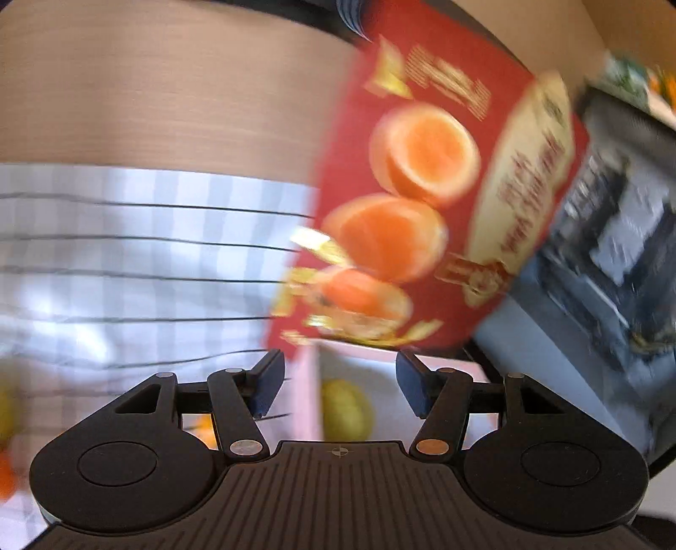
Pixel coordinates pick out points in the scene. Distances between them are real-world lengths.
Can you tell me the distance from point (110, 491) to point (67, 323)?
0.208 meters

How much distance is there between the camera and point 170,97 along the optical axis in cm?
18.1

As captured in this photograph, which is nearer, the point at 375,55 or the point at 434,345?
the point at 375,55

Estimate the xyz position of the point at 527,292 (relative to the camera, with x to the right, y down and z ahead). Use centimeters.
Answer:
(25.2, 1.9, 37.0)

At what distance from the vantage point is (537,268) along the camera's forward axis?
1.237 ft

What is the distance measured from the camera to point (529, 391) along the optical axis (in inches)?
3.06

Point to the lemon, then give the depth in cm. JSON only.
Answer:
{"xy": [346, 410], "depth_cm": 21.6}

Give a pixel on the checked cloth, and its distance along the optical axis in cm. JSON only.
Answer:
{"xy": [126, 254], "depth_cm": 22.2}

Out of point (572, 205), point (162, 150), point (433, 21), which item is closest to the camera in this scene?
point (433, 21)

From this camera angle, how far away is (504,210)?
233mm

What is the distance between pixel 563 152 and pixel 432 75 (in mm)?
159

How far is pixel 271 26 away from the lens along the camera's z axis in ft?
0.576

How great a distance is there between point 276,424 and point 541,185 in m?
0.314

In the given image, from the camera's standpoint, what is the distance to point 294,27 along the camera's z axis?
7.20 inches

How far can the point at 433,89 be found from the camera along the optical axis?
6.94 inches

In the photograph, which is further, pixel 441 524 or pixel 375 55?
pixel 375 55

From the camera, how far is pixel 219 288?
0.913ft

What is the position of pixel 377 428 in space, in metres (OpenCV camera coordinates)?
(0.037, 0.140, 0.273)

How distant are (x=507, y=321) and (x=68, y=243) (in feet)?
1.542
